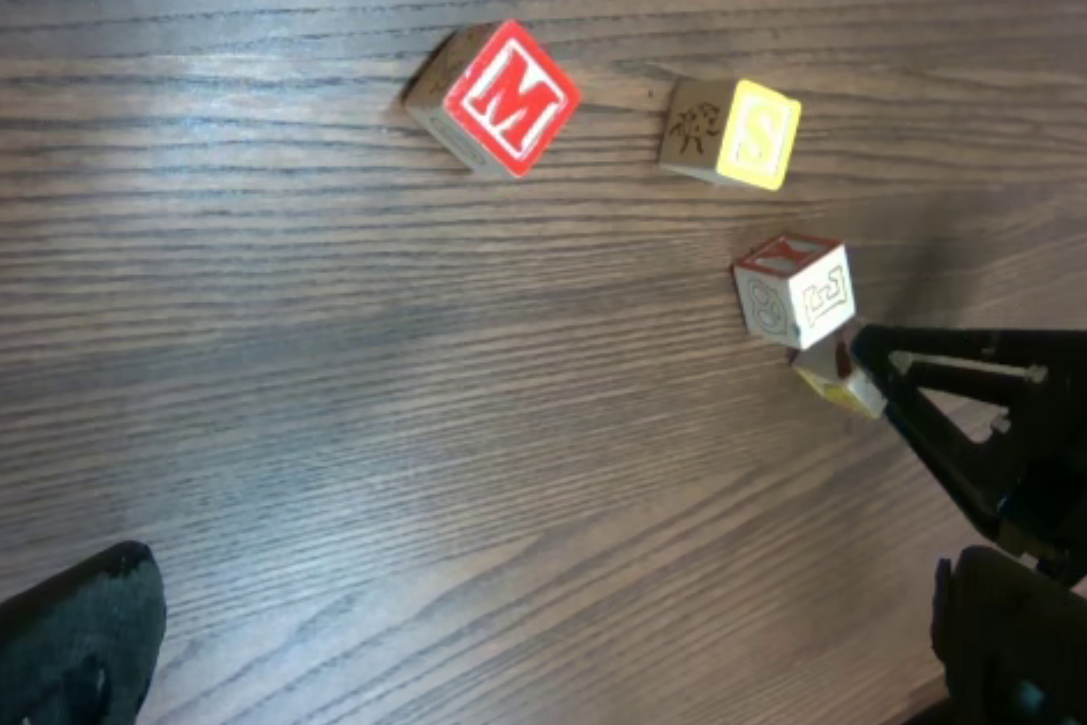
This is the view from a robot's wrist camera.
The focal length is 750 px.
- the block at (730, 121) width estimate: 4.2 centimetres.
